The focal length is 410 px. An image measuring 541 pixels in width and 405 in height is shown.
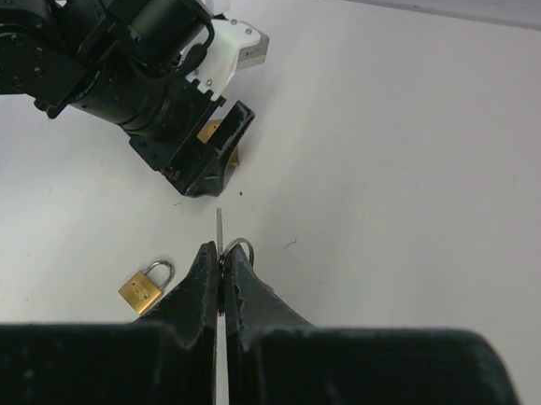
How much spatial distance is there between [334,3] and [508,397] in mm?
660

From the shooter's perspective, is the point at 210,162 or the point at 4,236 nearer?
the point at 210,162

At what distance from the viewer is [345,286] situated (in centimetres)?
40.5

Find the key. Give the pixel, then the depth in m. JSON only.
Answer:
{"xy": [220, 226], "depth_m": 0.432}

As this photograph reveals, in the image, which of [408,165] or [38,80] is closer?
[38,80]

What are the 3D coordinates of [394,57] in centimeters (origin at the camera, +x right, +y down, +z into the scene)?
(16.2, -19.1, 55.1)

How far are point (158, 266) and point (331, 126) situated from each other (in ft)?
0.861

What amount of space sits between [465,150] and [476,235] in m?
0.104

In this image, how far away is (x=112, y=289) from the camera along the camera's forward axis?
410 millimetres

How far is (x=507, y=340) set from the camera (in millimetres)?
378

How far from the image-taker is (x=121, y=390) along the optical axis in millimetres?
30

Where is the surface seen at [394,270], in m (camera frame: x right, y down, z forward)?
(0.121, 0.067, 0.411)

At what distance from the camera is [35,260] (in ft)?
1.403

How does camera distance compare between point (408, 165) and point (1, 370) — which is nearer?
point (1, 370)

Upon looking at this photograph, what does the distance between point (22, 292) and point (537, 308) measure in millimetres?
510

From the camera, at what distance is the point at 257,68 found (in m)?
0.554

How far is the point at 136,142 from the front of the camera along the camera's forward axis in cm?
37.7

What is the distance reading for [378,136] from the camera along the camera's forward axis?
19.28 inches
